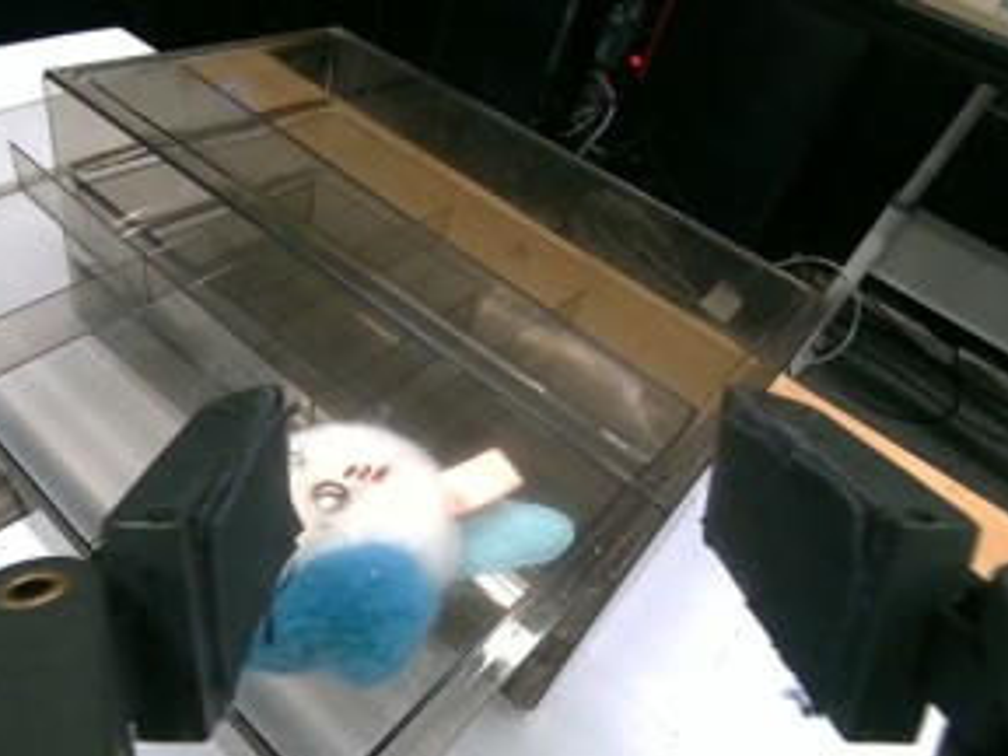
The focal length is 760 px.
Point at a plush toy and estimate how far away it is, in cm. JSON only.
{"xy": [411, 526], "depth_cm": 14.7}
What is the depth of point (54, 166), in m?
0.259
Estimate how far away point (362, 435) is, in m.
0.160
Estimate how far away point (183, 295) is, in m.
0.218
